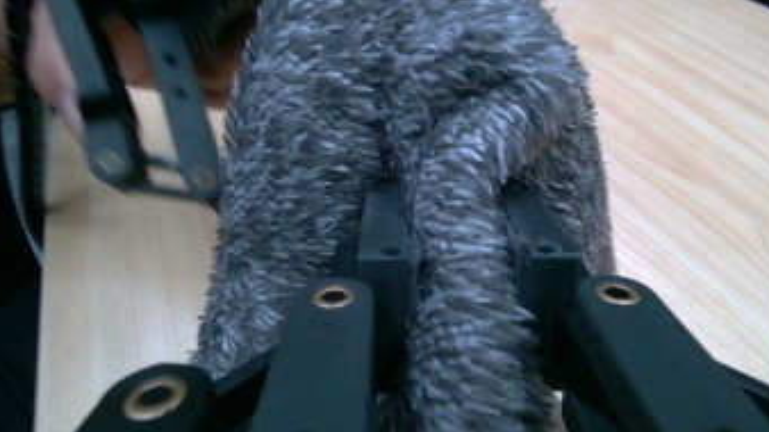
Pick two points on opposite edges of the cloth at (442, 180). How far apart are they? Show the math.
Real size ~ 8.3 cm
Opposite edges: (228, 148), (606, 205)
Apparent size = sqrt((606 - 228)**2 + (205 - 148)**2) = 382 px
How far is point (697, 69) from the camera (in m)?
0.380
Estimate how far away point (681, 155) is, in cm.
31.1
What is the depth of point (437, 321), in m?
0.077
